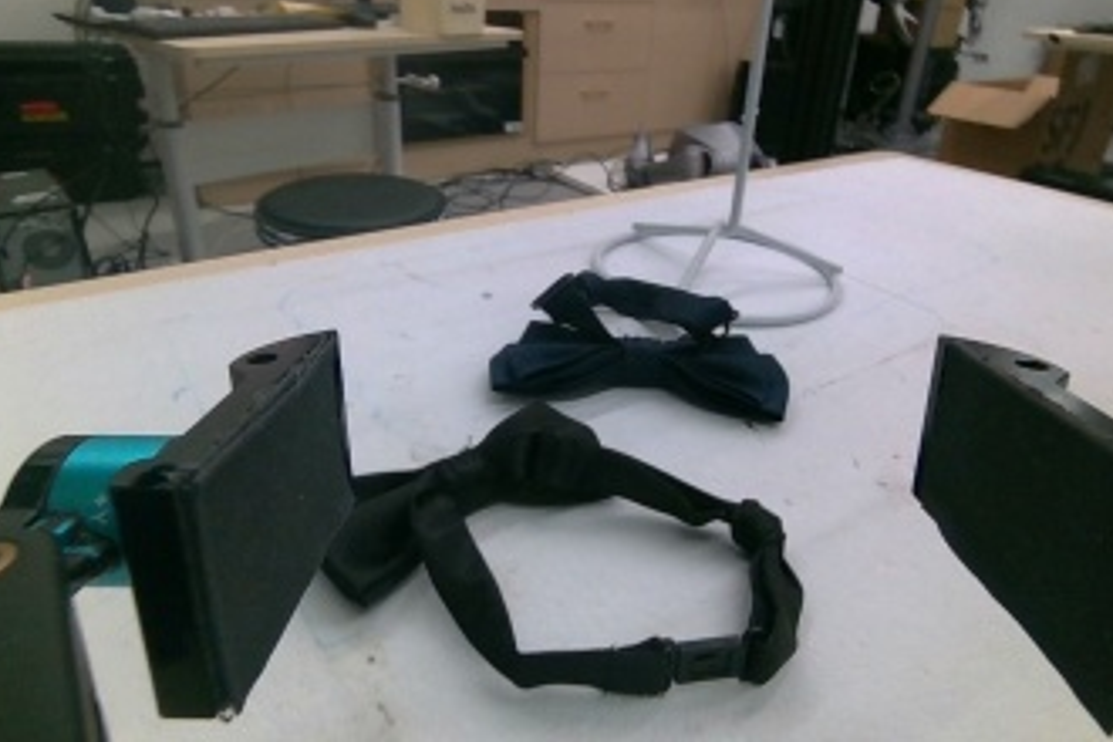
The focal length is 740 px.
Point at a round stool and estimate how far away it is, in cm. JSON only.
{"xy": [328, 207], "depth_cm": 118.0}
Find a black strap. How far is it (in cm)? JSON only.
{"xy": [541, 463], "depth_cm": 22.6}
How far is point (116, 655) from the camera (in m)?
0.17
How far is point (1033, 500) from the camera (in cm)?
8.0
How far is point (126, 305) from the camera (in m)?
0.34
